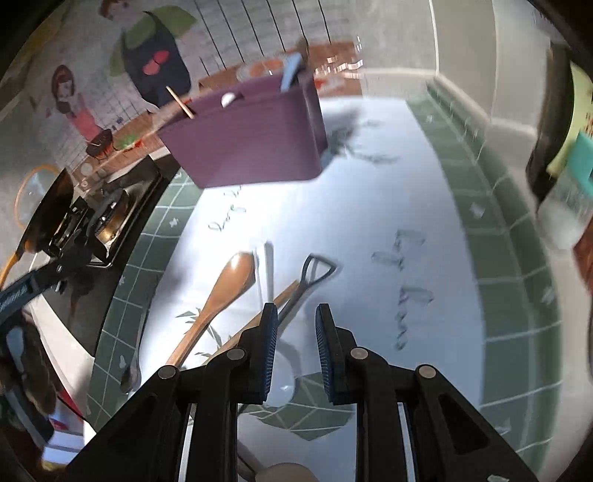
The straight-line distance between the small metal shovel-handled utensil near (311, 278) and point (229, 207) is 139 millimeters.
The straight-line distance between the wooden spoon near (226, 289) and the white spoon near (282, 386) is 89 millimeters.
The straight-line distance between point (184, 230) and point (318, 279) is 179 millimeters.
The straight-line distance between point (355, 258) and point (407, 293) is 49 millimeters.
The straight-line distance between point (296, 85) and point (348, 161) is 111 millimeters.
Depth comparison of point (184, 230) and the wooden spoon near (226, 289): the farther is point (184, 230).
